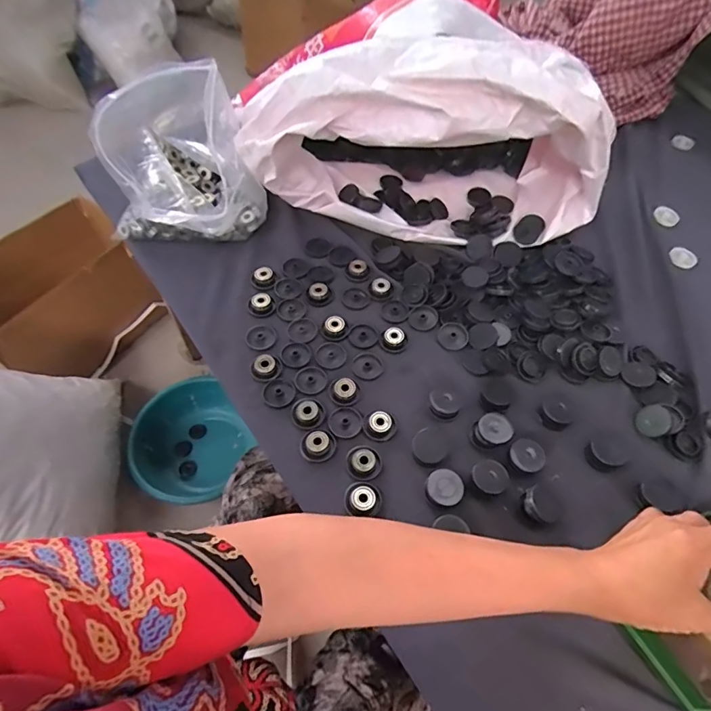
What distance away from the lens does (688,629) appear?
317 mm

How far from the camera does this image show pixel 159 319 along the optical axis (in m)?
1.102

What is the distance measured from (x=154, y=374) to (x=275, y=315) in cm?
67.1

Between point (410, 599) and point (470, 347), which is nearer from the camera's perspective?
point (410, 599)

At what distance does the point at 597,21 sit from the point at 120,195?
0.781 metres

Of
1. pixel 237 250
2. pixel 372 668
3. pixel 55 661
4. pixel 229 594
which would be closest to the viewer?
pixel 55 661

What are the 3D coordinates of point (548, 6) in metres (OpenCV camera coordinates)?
(0.332, -0.601, 0.799)

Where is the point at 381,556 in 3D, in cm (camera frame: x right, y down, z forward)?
(1.7, 13.4, 30.8)

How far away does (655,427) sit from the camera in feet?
1.537

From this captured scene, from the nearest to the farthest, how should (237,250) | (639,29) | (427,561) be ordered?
(427,561) < (237,250) < (639,29)

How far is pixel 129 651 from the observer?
220 millimetres

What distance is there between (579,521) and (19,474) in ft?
2.350

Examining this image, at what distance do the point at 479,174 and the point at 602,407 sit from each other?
398 mm

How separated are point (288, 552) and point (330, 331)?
0.283 m

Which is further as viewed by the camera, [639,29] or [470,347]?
[639,29]

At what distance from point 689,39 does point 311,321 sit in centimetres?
73.8

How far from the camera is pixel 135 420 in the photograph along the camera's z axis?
3.076 ft

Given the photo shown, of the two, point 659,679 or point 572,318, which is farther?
point 572,318

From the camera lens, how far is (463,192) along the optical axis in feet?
2.231

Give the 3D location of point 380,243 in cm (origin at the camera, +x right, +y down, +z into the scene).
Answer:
(3.3, -15.1, 62.4)

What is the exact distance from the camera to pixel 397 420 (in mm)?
470

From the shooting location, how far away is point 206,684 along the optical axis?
0.275m

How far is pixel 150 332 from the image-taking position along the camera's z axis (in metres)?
1.095
